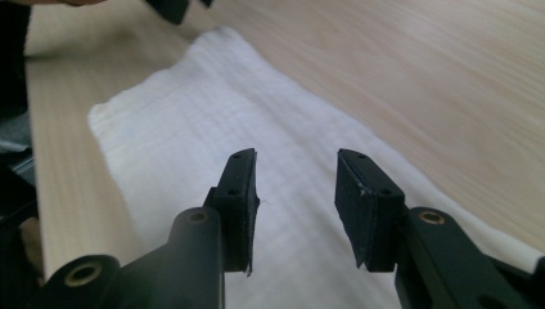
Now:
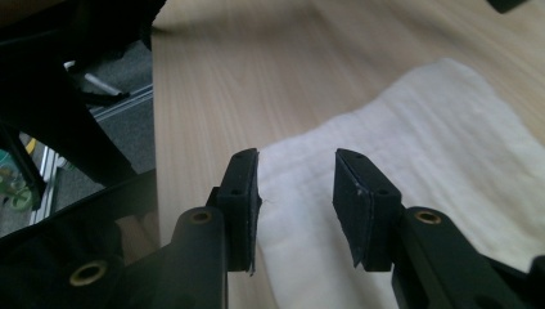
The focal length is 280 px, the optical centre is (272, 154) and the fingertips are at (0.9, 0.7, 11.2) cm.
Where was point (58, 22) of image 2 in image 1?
out of view
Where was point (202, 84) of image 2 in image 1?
[72, 87]
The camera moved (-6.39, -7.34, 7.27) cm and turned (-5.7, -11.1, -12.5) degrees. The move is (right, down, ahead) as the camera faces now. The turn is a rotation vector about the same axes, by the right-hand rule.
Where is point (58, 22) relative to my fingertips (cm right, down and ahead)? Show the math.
Match in image 1: out of view, so can't triangulate
Depth ≈ 22.9 cm
Right of the camera = (x - centre x) * depth / focal length = (58 - 272) * 22.9 / 280 = -17.5 cm
Down from the camera = (y - centre y) * depth / focal length = (22 - 154) * 22.9 / 280 = -10.8 cm
Offset = (right, down, depth) - fingertips = (-17.5, -10.8, 22.9) - (0.9, 0.7, 11.2) = (-18.4, -11.5, 11.7) cm
Between the fingers? no
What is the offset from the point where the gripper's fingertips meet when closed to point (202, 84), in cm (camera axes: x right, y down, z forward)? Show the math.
Match in image 1: (72, 87)
Lens distortion: small
Without the rotation = (72, 87) rotated by (5.7, 11.1, 12.5) degrees = (159, 32)
Disparity in y = 32 - 84 = -52 px
Pixels from centre = 32 - 154 = -122 px
Depth = (focal length * move down - pixels from centre * move ahead) / disparity = (280 * (-7.34) - (-122) * 7.27) / (-52) = (-2055.2 - (-886.94)) / (-52) = -1168.26 / (-52) = 22.5 cm
Right of the camera = (x - centre x) * depth / focal length = (202 - 272) * 22.5 / 280 = -5.6 cm
Down from the camera = (y - centre y) * depth / focal length = (84 - 154) * 22.5 / 280 = -5.6 cm
Offset = (right, down, depth) - fingertips = (-5.6, -5.6, 22.5) - (0.9, 0.7, 11.2) = (-6.5, -6.3, 11.3) cm
Between the fingers? no
